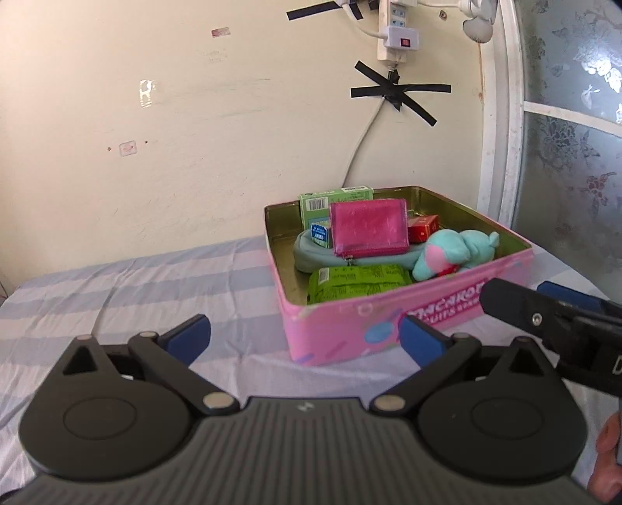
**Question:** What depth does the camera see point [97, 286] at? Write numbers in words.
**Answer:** forty centimetres

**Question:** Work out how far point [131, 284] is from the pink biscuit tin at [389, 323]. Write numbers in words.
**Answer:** thirty-eight centimetres

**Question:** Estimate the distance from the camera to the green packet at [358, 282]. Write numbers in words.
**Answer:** thirty-one centimetres

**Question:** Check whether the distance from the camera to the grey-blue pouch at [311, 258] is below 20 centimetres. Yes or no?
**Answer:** no

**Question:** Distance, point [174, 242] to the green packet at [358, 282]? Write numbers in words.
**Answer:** thirty-five centimetres

